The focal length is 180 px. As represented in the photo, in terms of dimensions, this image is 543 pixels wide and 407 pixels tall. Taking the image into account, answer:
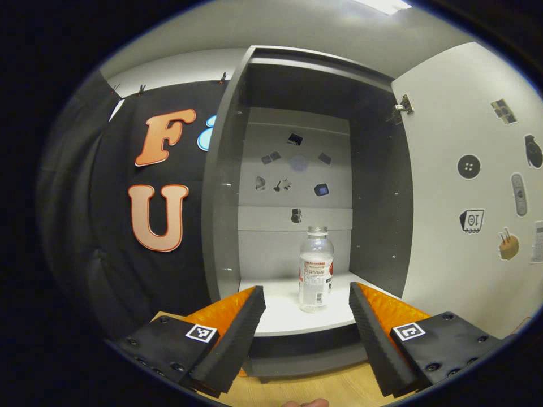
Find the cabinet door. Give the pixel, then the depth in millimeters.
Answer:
(452,237), 162 millimeters

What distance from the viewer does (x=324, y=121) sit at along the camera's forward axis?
57.3 cm

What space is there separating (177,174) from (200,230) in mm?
287

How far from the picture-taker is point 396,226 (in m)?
0.318

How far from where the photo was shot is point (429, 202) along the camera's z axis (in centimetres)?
22.0

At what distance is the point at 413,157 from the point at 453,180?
0.371 feet

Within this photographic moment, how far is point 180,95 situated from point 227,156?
87.6 cm

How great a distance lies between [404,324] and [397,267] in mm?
308

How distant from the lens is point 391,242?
12.95 inches

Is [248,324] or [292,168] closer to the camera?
[248,324]

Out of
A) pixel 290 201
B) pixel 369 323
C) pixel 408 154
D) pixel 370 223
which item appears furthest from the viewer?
pixel 290 201

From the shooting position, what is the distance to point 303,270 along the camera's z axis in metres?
0.309

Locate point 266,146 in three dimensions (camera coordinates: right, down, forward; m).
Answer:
(-0.022, -0.207, 0.553)

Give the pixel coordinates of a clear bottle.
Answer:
(315, 268)

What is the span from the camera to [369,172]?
436 mm

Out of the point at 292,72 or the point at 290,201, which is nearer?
the point at 292,72

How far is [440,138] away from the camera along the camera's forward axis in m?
0.181

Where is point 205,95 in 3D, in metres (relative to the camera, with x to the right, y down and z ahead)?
(-0.392, -0.647, 0.765)

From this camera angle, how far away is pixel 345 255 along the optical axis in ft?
1.733
